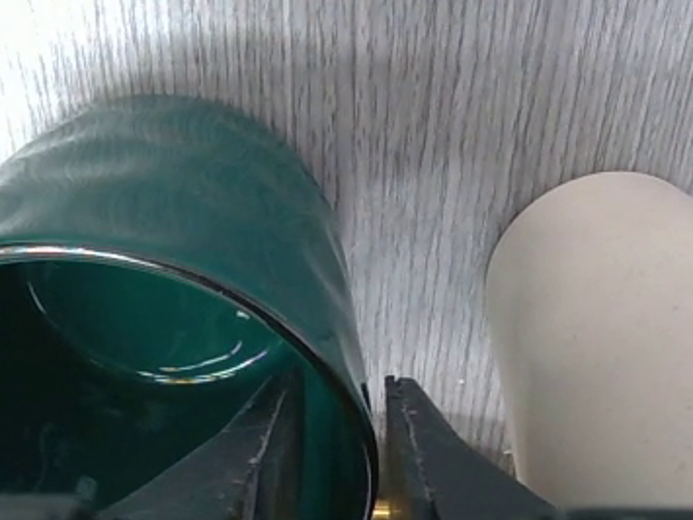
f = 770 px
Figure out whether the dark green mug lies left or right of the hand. left
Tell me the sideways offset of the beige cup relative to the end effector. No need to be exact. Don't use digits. right by five centimetres
